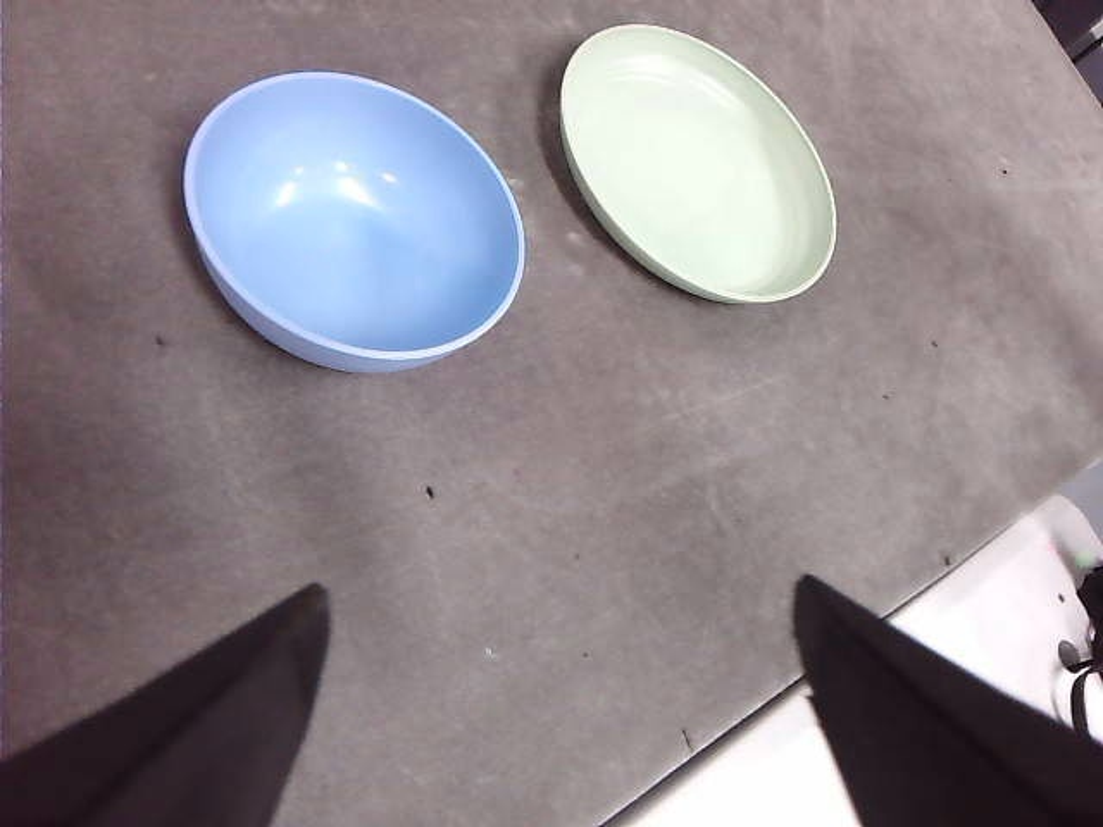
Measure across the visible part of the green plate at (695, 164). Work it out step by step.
Physical span ≈ 19.7 cm
Opposite edges: (577, 49), (811, 283)
Span in pixels = √((811 − 577)² + (283 − 49)²) = 331 px
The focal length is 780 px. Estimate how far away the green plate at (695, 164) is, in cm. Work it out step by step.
Depth = focal length × physical span ÷ span in pixels = 780 × 19.7 ÷ 331 = 46.4 cm
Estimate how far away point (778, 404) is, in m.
0.460
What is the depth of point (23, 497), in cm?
27.1
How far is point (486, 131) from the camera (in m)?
0.439
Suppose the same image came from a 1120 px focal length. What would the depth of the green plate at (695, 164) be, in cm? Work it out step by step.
Depth = focal length × physical span ÷ span in pixels = 1120 × 19.7 ÷ 331 = 66.7 cm
